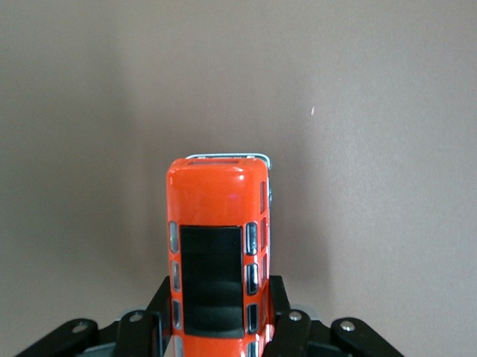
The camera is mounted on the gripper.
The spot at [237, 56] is 0.0 cm above the table.
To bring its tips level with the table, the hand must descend 1.8 cm.
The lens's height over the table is 17.3 cm.
